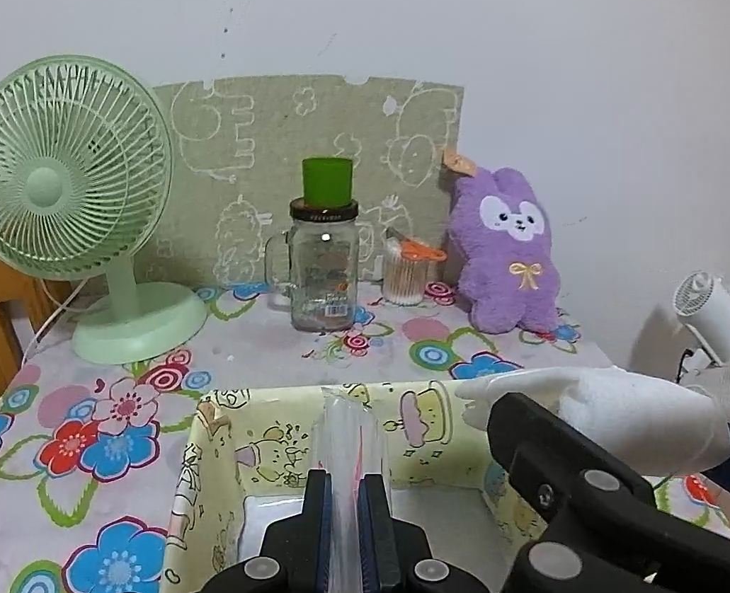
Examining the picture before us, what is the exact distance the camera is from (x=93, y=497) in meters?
0.258

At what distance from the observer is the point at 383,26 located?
0.480 metres

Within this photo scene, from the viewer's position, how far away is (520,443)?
9.2 centimetres

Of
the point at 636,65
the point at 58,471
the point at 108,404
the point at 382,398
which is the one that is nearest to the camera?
the point at 382,398

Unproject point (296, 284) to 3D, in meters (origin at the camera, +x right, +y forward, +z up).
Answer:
(-0.073, 0.465, 0.014)

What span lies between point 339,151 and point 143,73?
0.920 ft

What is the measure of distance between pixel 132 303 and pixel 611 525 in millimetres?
516

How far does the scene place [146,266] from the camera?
57.1 cm

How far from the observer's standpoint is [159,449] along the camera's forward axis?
1.026 feet

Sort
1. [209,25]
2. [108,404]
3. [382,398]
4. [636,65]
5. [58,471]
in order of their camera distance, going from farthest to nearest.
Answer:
[636,65] → [209,25] → [108,404] → [58,471] → [382,398]

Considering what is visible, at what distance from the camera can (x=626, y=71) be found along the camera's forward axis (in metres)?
0.527

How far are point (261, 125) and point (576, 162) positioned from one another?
45.2 centimetres

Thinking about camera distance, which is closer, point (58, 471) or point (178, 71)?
point (58, 471)

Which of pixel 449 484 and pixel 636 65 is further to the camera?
pixel 636 65

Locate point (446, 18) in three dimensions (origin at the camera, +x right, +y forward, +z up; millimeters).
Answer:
(109, 481, 370)

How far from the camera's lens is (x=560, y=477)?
0.236ft

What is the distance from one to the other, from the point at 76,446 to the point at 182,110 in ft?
1.361

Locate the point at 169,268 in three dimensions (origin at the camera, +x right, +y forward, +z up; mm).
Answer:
(-276, 578, 47)

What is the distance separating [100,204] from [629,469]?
386 millimetres

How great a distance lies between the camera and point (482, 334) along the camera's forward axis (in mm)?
507

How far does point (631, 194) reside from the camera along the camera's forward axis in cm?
62.2

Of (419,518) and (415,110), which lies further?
(415,110)

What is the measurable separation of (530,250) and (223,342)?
0.376 meters
